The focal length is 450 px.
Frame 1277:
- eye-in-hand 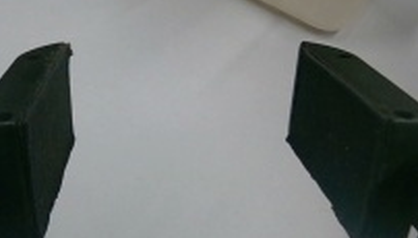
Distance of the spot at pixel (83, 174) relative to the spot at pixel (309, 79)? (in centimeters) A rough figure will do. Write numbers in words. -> Sixteen centimetres.
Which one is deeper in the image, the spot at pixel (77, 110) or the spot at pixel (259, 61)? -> The spot at pixel (259, 61).
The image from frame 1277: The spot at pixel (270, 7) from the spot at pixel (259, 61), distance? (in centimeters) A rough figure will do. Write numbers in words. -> Eight centimetres.
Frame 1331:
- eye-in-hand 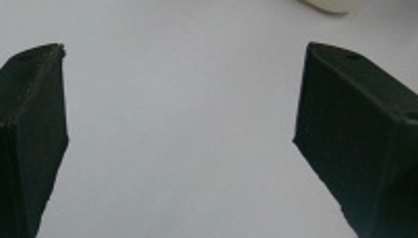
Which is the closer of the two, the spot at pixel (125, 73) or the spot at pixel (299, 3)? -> The spot at pixel (125, 73).
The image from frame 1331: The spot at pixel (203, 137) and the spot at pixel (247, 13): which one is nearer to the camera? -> The spot at pixel (203, 137).
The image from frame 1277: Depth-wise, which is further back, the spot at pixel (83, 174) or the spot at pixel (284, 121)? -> The spot at pixel (284, 121).
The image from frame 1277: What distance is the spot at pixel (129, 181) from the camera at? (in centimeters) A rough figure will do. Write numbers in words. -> Twenty-four centimetres.
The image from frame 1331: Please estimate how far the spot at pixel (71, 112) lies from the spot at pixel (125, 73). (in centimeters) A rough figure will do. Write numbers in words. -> Five centimetres.
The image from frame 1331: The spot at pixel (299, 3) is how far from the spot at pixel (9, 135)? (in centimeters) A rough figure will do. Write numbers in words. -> Thirty-five centimetres.
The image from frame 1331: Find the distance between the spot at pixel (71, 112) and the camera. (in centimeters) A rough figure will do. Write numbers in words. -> Twenty-five centimetres.
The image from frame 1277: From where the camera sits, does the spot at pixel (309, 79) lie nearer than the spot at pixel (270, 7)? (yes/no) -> Yes.
